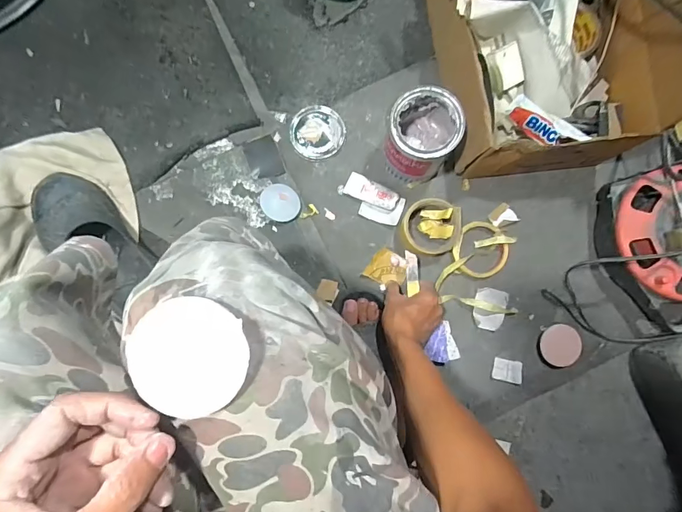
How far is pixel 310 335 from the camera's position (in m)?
0.269

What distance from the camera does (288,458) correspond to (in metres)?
0.247

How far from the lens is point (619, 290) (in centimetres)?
66.2

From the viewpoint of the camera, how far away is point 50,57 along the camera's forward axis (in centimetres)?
69.7

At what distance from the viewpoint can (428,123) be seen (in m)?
0.657

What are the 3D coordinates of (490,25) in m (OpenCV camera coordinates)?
(0.210, -0.324, 0.566)

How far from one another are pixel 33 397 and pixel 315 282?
1.467 ft

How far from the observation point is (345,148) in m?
0.691

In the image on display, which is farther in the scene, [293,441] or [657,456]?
[657,456]

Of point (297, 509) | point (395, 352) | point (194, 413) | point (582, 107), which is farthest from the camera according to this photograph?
point (582, 107)

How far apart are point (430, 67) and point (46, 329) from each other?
2.223ft

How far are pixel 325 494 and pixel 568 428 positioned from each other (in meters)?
0.583

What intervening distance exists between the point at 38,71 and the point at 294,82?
445mm

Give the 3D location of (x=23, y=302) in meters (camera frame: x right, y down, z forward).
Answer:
(-0.204, 0.030, 0.256)

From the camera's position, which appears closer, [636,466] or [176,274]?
[176,274]

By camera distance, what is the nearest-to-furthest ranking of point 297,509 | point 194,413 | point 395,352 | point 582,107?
point 194,413 → point 297,509 → point 395,352 → point 582,107

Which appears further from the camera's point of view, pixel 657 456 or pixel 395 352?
pixel 657 456

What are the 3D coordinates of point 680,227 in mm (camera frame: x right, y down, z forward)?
(482, -40, 574)

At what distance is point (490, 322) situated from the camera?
0.662 m

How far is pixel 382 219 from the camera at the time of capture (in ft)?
2.190

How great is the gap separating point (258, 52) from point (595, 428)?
85.0cm

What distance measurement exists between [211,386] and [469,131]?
0.521 meters

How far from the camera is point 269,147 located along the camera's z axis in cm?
68.2
